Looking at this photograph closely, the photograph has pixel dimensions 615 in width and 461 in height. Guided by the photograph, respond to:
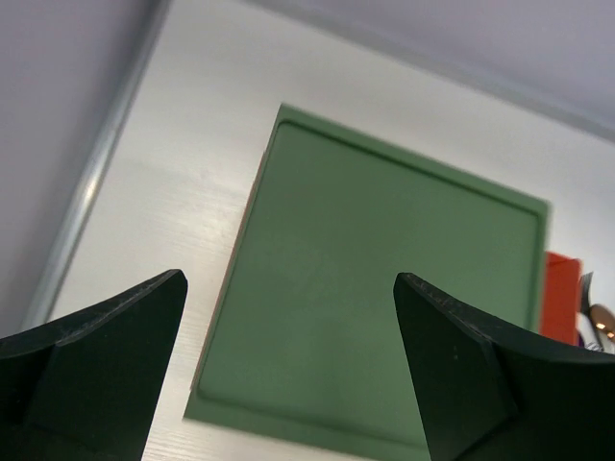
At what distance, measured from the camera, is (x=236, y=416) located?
186 mm

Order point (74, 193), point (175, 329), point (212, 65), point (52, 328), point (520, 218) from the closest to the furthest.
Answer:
point (52, 328), point (175, 329), point (520, 218), point (74, 193), point (212, 65)

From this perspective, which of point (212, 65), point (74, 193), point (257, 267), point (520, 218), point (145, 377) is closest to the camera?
point (145, 377)

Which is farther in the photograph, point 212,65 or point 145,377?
point 212,65

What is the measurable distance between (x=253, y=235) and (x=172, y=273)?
6.8 centimetres

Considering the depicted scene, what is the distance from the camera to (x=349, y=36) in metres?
0.509

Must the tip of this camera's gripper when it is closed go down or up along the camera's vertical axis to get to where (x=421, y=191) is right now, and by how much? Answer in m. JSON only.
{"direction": "up", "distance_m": 0.045}

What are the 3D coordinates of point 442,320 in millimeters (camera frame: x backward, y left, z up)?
(-101, -38, -23)

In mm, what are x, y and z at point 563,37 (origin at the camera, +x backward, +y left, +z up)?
(-459, -323, 246)

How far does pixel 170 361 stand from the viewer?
381mm

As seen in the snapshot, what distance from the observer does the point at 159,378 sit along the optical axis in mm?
124

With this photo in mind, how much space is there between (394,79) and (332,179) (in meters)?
0.356

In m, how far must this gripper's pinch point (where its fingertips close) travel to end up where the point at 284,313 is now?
0.057

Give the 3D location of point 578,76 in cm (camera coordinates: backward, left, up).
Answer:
(-51.0, -38.0, 22.0)

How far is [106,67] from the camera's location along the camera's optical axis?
0.426 meters

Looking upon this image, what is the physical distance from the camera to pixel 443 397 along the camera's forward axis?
0.330 feet

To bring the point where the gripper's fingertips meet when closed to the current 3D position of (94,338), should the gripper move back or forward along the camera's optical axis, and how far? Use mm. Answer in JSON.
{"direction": "back", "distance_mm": 64}

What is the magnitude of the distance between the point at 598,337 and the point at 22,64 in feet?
2.339

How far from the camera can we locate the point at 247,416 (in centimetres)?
18.7

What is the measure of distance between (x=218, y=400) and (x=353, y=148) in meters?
0.159

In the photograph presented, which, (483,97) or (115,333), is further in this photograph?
(483,97)

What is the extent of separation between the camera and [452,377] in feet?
0.313

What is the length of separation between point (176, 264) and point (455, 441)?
35.3 centimetres

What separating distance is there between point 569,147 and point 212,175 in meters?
0.524

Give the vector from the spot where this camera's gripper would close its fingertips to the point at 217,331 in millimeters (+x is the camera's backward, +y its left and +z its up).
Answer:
(-42, 38, -32)

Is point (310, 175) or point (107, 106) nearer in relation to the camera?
point (310, 175)

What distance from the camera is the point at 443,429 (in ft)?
0.330
